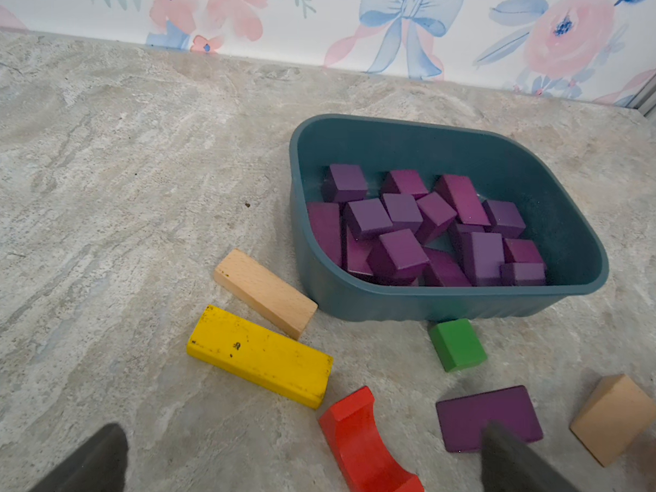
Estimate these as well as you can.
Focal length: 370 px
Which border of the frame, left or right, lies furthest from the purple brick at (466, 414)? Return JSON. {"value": "left"}
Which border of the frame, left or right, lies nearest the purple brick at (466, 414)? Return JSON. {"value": "right"}
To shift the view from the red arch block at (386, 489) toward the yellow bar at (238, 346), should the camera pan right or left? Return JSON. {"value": "left"}
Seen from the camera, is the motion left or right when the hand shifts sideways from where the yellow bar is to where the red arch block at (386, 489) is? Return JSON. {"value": "right"}
